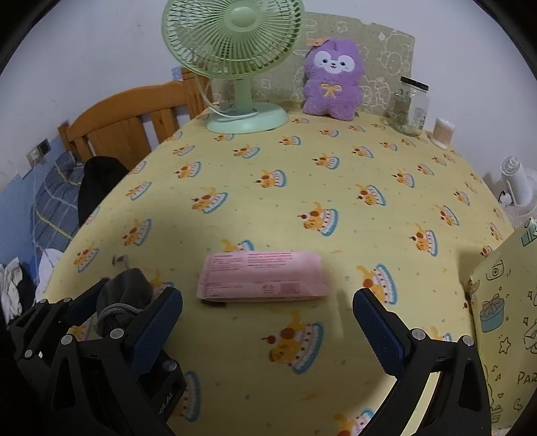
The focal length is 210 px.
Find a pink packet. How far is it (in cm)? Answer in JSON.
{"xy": [239, 276], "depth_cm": 14.5}
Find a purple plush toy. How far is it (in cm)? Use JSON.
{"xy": [334, 67], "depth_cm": 32.2}
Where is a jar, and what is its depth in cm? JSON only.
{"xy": [409, 103], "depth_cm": 31.2}
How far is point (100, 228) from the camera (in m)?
0.196
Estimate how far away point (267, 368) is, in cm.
10.9
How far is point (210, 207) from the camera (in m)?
0.209
